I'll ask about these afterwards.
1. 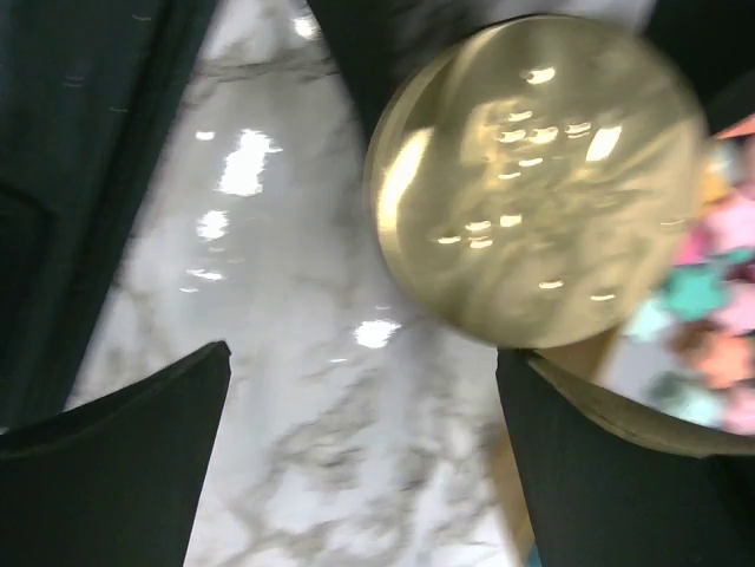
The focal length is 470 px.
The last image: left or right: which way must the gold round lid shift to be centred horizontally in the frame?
left

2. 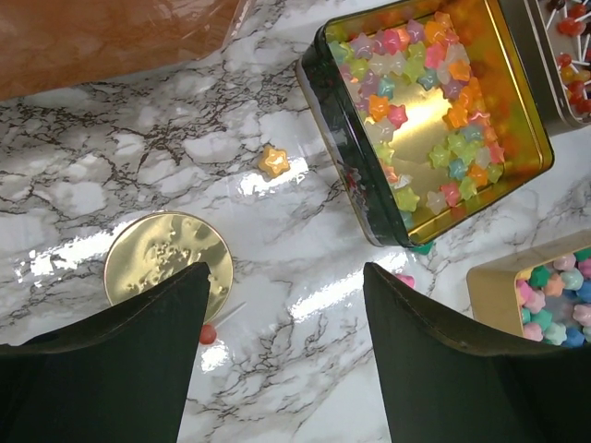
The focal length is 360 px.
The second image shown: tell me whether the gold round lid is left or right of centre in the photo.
left

